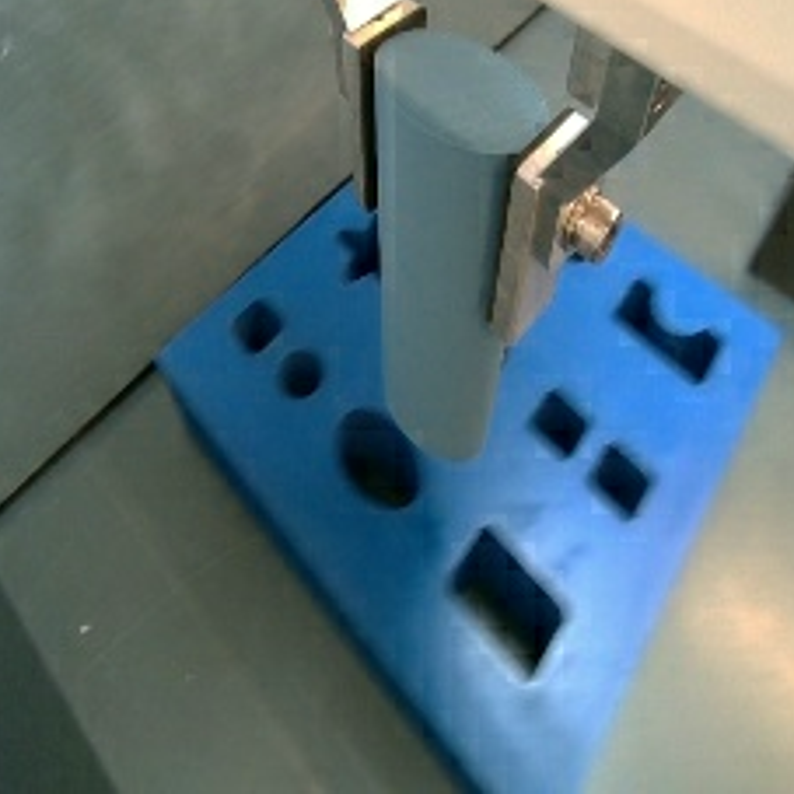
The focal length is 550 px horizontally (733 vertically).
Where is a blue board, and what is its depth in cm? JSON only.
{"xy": [512, 596], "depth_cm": 25.3}
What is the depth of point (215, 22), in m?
0.345
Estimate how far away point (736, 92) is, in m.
0.065
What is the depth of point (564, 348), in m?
0.282
